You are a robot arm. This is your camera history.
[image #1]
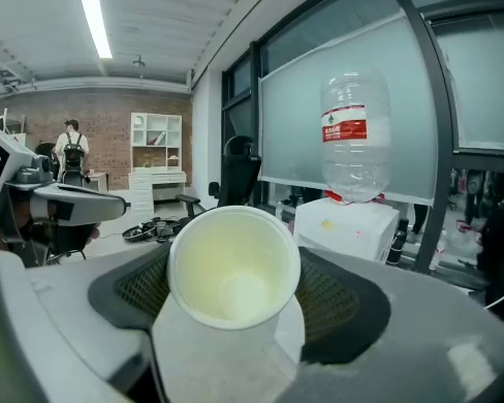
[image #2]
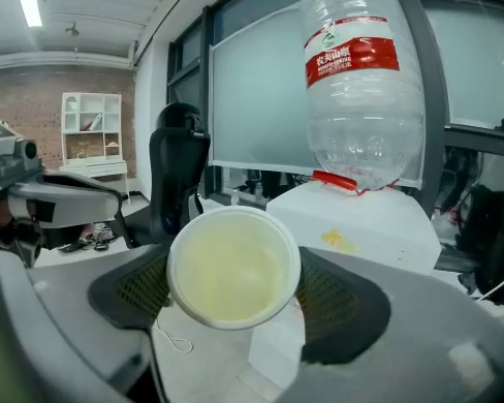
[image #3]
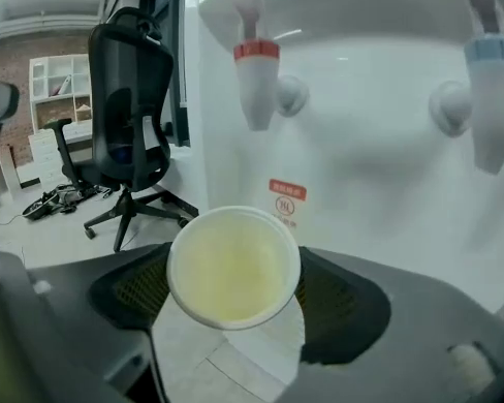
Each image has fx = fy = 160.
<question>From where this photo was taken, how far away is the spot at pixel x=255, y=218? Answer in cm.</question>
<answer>9.7 cm</answer>
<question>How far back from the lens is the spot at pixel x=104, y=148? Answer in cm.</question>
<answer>41.5 cm</answer>
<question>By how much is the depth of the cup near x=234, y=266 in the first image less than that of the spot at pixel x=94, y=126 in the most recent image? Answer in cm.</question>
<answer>26.2 cm</answer>
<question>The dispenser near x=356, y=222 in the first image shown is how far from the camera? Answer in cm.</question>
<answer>39.6 cm</answer>
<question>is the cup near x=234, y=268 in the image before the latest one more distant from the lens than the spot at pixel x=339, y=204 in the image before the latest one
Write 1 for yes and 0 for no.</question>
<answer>0</answer>
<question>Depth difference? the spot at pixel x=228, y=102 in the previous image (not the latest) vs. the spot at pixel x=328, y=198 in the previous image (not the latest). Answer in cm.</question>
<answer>88.1 cm</answer>
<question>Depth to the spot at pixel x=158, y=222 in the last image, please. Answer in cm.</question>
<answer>83.6 cm</answer>
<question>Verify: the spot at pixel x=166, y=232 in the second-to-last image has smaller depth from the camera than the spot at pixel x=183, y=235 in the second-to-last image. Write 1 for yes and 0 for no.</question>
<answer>0</answer>
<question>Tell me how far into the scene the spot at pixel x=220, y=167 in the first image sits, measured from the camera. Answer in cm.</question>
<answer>245.0 cm</answer>
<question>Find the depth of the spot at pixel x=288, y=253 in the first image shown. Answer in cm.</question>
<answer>8.6 cm</answer>
